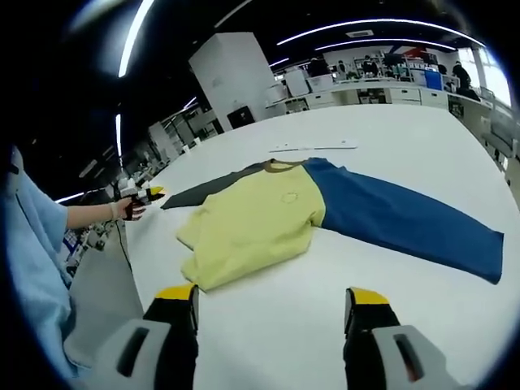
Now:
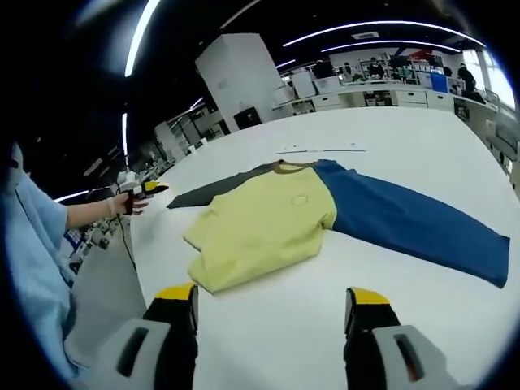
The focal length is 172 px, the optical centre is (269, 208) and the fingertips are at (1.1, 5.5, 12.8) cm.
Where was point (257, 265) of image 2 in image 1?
[247, 263]
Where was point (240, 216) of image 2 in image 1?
[231, 215]
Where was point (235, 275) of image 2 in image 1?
[225, 273]
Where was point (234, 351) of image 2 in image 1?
[228, 348]
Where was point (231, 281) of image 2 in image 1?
[221, 279]
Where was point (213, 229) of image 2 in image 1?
[205, 228]
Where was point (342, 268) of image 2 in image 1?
[331, 265]
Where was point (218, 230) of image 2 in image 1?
[210, 229]
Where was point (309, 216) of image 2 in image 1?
[299, 213]
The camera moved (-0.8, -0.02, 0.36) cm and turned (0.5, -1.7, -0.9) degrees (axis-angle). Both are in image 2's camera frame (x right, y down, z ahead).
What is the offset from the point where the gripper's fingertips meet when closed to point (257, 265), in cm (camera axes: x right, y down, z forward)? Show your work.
Match in image 1: (247, 263)
Lens distortion: small
With the camera's turn undone = (247, 263) rotated by (-0.5, 1.7, 0.9) degrees = (251, 264)
Shift in x = 251 - 257 = -6 px, too small to triangulate
Estimated depth ~ 21.3 cm
Right of the camera ~ -1.5 cm
Down from the camera ~ 7.4 cm
Offset = (right, down, depth) - fingertips = (-1.5, 7.4, 21.3) - (1.1, 5.5, 12.8) = (-2.6, 1.9, 8.5) cm
Would closing now pinch that exact spot? no
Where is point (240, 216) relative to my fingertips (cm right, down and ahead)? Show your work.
Match in image 1: (231, 215)
Lens distortion: small
With the camera's turn undone = (231, 215) rotated by (-0.5, 1.7, 0.9) degrees = (236, 216)
Shift in x = 236 - 240 = -4 px, too small to triangulate
Estimated depth ~ 32.7 cm
Right of the camera = (x - centre x) * depth / focal length = (240 - 269) * 32.7 / 172 = -5.5 cm
Down from the camera = (y - centre y) * depth / focal length = (216 - 208) * 32.7 / 172 = 1.5 cm
Offset = (right, down, depth) - fingertips = (-5.5, 1.5, 32.7) - (1.1, 5.5, 12.8) = (-6.6, -4.0, 19.9) cm
Would closing now pinch that exact spot? no
